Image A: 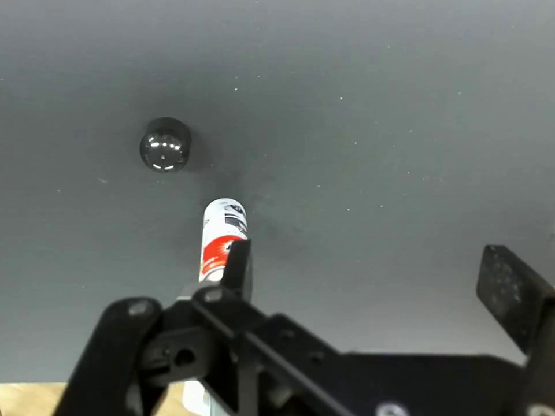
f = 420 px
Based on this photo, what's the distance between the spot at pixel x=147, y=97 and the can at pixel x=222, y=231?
The spot at pixel x=147, y=97 and the can at pixel x=222, y=231 sit about 167 millimetres from each other.

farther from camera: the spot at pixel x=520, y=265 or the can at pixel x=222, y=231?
Between the spot at pixel x=520, y=265 and the can at pixel x=222, y=231, the greater distance from the camera belongs to the can at pixel x=222, y=231.

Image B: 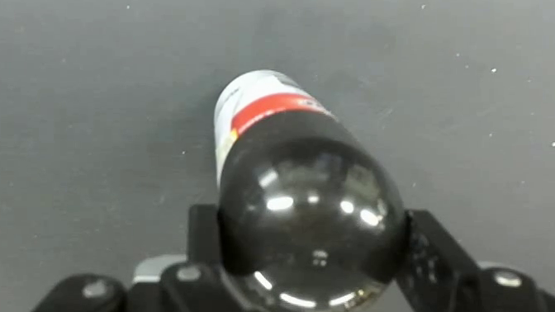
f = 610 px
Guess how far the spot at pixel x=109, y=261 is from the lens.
From the lens, the spot at pixel x=109, y=261 is about 350 millimetres away.

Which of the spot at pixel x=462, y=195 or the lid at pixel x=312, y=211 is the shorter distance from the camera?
Between the spot at pixel x=462, y=195 and the lid at pixel x=312, y=211, the one more in the foreground is the lid at pixel x=312, y=211.

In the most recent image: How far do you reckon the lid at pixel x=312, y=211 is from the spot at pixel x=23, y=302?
The distance of the lid at pixel x=312, y=211 from the spot at pixel x=23, y=302 is about 268 millimetres.

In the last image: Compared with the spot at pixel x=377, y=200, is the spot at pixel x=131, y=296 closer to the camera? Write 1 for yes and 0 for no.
1

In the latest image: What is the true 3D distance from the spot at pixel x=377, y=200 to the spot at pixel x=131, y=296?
Between the spot at pixel x=377, y=200 and the spot at pixel x=131, y=296, the distance is 70 millimetres.

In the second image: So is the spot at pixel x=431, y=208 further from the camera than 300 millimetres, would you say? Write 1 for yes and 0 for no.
1

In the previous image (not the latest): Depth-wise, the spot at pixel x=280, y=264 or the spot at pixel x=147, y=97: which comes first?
Out of the spot at pixel x=280, y=264 and the spot at pixel x=147, y=97, closest to the camera is the spot at pixel x=147, y=97.

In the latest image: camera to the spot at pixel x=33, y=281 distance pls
The camera sees the spot at pixel x=33, y=281 at a depth of 348 millimetres.

